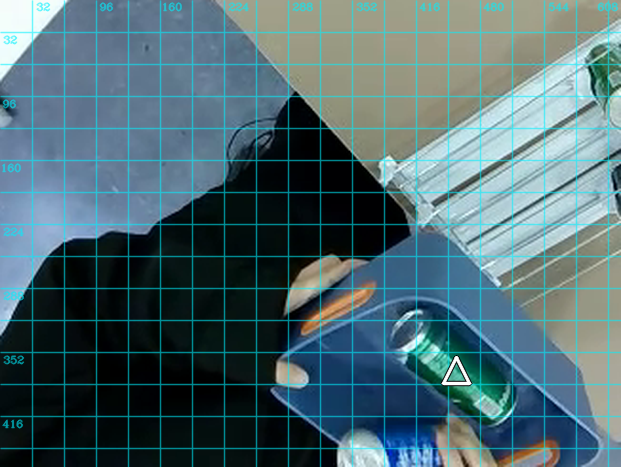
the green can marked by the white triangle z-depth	60 cm
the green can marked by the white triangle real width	5 cm
